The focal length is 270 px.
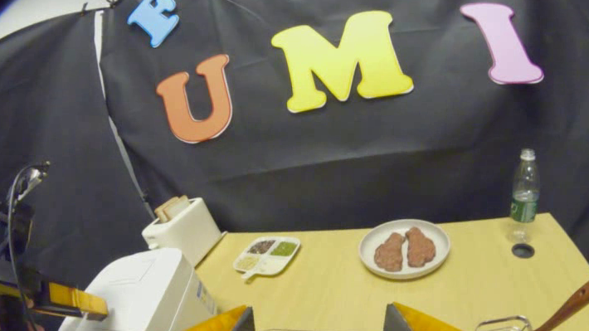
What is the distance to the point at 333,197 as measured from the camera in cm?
79.9

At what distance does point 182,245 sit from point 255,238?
9.31 inches

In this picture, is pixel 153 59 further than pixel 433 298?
Yes

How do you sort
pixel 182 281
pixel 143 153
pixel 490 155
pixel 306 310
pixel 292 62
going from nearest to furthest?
pixel 182 281 → pixel 306 310 → pixel 490 155 → pixel 292 62 → pixel 143 153

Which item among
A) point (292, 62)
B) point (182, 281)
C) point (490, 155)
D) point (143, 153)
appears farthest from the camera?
point (143, 153)

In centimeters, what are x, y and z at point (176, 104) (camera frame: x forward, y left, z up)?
(83.3, 40.2, 24.7)

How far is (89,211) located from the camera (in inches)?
37.63

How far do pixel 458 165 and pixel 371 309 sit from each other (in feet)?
1.667

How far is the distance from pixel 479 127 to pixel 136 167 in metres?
1.176

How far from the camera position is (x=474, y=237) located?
501mm

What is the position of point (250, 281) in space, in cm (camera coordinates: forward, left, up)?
(57.5, 10.9, -30.8)

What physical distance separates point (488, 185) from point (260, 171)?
2.307 ft

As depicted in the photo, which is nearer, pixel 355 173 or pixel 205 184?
pixel 355 173

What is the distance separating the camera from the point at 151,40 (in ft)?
2.506

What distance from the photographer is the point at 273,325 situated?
1.359 feet

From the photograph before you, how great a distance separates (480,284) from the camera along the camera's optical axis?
358mm

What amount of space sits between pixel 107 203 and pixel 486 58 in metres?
1.495

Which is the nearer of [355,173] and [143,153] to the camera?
[355,173]

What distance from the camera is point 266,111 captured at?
792mm

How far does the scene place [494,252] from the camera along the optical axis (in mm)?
426

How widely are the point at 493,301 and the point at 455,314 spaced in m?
0.078

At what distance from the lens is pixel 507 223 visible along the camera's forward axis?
50.2 cm

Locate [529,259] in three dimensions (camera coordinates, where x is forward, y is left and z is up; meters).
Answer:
(0.356, -0.485, -0.194)
